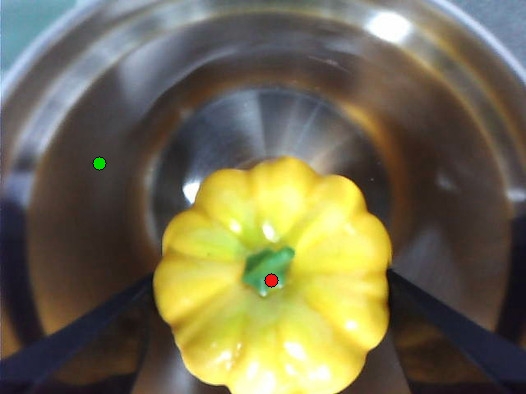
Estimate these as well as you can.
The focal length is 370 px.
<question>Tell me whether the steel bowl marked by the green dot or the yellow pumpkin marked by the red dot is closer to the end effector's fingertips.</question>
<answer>the yellow pumpkin</answer>
